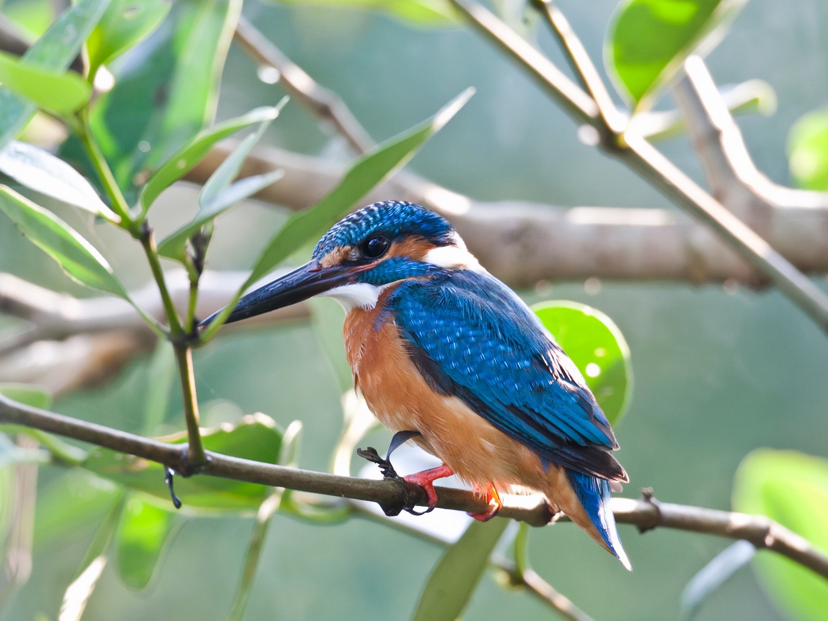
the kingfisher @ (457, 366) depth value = 0.358 meters
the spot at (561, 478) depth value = 0.341 meters
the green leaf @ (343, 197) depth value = 0.285 meters
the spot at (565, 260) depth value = 0.504 meters
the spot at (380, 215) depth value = 0.400 meters
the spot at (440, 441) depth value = 0.352 meters
